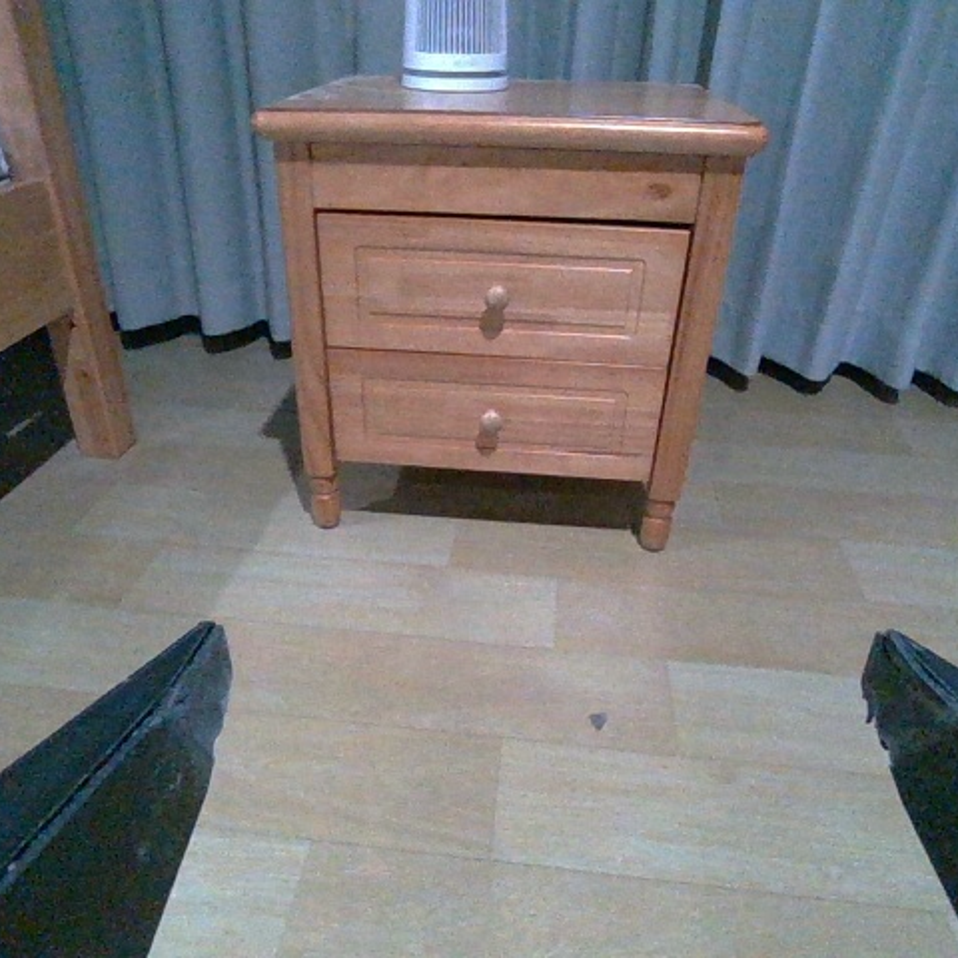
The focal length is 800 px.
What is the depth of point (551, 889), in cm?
61.0
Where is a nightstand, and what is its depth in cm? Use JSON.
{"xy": [511, 184], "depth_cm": 74.2}
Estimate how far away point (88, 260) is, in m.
1.00
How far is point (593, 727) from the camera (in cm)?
74.6
